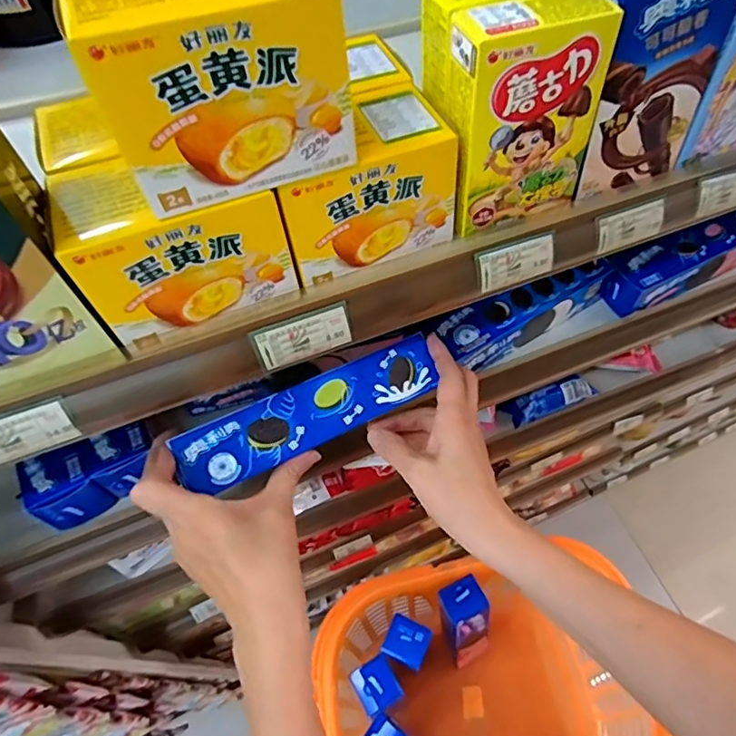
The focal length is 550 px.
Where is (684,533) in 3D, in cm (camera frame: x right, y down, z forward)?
(108.2, 56.4, 178.6)

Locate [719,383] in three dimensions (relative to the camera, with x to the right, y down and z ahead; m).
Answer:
(0.648, 0.029, 0.950)

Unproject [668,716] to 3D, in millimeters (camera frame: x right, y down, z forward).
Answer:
(186, 214, 327)

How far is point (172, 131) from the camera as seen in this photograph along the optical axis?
245mm

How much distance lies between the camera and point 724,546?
5.673 ft

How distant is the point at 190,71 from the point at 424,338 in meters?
0.272

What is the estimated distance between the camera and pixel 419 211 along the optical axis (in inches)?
13.30

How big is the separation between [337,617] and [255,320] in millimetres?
494

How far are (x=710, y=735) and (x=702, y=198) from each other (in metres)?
0.365

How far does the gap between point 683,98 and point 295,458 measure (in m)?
0.365

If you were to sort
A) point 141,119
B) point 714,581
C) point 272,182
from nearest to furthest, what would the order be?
point 141,119
point 272,182
point 714,581

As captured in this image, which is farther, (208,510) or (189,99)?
(208,510)

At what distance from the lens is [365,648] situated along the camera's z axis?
0.831 m

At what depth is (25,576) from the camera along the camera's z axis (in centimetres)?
52.3

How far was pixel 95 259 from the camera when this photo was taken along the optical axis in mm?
279

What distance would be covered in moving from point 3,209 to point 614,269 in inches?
19.87

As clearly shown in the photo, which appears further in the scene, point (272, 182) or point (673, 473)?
point (673, 473)

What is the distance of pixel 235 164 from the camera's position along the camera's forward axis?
26.7 cm

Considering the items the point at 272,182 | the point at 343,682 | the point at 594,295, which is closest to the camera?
the point at 272,182

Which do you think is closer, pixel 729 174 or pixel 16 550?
pixel 729 174

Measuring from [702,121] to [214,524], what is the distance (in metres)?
0.428

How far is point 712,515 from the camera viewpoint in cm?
175.3

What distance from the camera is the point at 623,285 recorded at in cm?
54.0
